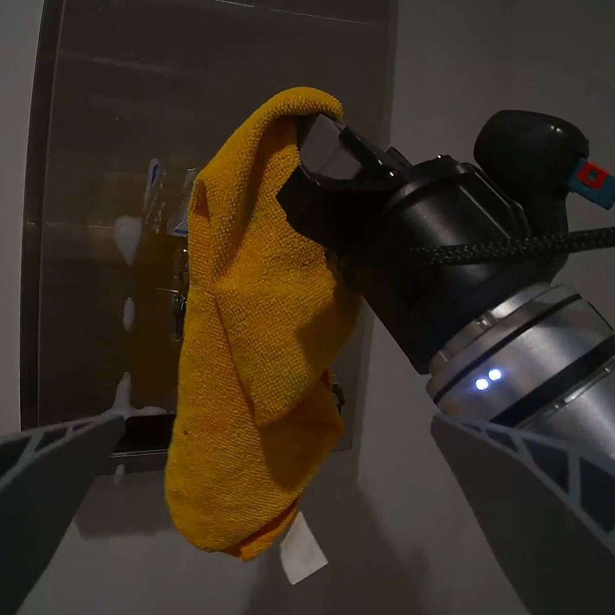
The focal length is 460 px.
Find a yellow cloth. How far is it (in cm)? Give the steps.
Location: (270, 316)
Endpoints: (186, 315), (352, 330)
Size in the image = √((352 − 186)² + (330 − 315)²) = 167 px
Physical size ≈ 9.1 cm
Distance from the camera = focal length × physical size / size in the image = 460 × 9.1 / 167 = 25.1 cm
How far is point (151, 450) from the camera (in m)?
0.41
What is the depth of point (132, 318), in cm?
38.6
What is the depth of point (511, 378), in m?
0.16
